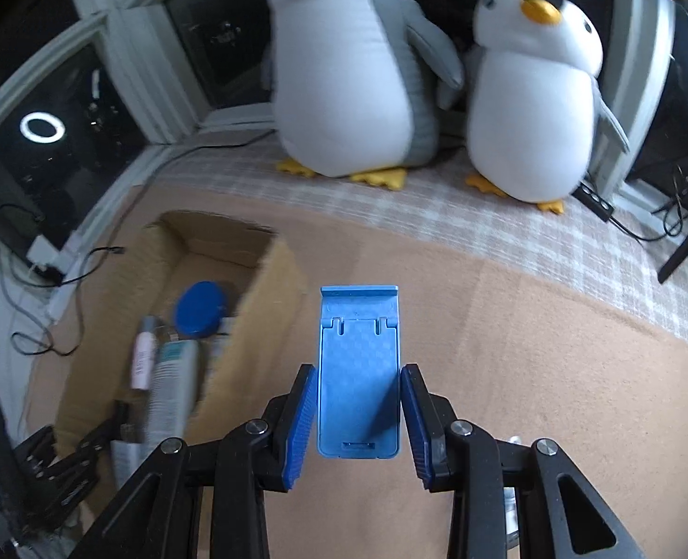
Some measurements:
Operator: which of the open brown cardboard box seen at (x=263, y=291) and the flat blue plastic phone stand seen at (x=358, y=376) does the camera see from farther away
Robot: the open brown cardboard box
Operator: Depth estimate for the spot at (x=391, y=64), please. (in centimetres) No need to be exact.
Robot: roughly 19 cm
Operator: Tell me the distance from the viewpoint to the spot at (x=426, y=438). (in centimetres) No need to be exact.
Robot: roughly 7 cm
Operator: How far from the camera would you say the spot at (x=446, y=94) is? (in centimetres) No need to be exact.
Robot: roughly 21 cm
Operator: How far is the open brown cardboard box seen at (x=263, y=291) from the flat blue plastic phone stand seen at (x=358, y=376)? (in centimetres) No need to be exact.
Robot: roughly 8 cm
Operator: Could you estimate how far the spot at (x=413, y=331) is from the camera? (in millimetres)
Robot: roughly 195 mm
